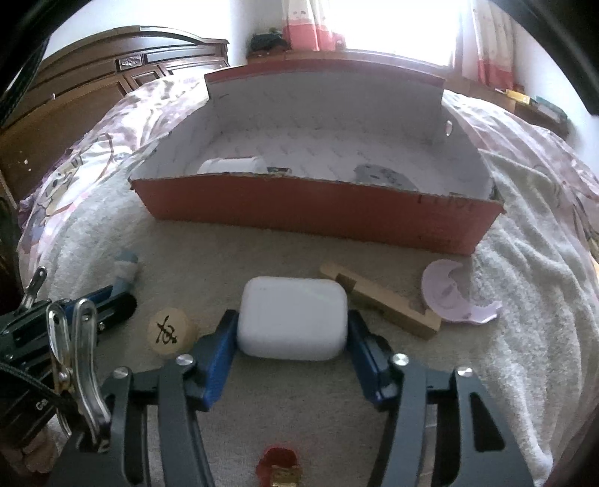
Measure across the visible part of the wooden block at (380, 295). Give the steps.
True size: about 1.3 cm
Endpoints: (374, 309), (385, 287)
Apparent size = sqrt((385 - 374)^2 + (309 - 287)^2) = 25 px
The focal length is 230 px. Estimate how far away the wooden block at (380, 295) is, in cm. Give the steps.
Depth = focal length * true size / apparent size = 230 * 1.3 / 25 = 12.0 cm
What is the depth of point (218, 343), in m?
0.086
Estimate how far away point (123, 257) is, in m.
0.142
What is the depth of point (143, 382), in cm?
6.1
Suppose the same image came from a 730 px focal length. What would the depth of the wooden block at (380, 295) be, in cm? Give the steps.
Depth = focal length * true size / apparent size = 730 * 1.3 / 25 = 38.0 cm
